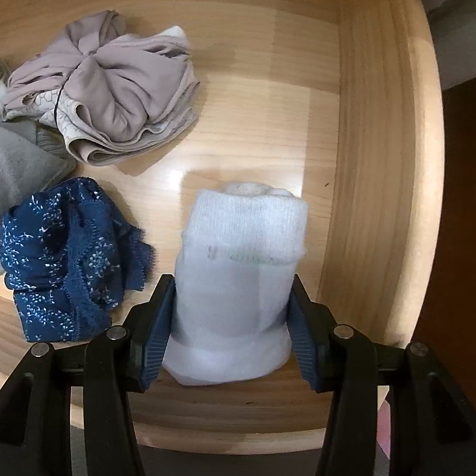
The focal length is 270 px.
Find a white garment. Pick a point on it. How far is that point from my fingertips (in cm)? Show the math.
Where the fingertips would meet: at (231, 285), depth ≈ 12.9 cm
White garment: at (239, 257), depth ≈ 9.4 cm
Forward = object depth - fingertip depth = 9.4 - 12.9 = -3.5 cm
Right of the fingertips ≈ 0.2 cm
Down from the fingertips ≈ -2.0 cm
Distance = √(forward² + right² + down²) = √((-3.5)² + 0.2² + (-2.0)²) = 4.0 cm
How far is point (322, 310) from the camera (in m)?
0.091
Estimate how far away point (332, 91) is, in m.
0.166
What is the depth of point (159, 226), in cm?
16.8
